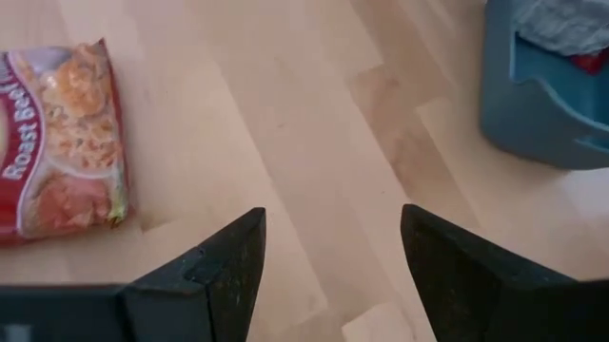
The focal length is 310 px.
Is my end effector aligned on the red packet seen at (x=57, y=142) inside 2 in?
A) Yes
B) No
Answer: B
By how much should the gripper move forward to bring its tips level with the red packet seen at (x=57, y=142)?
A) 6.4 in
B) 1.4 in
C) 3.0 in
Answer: C
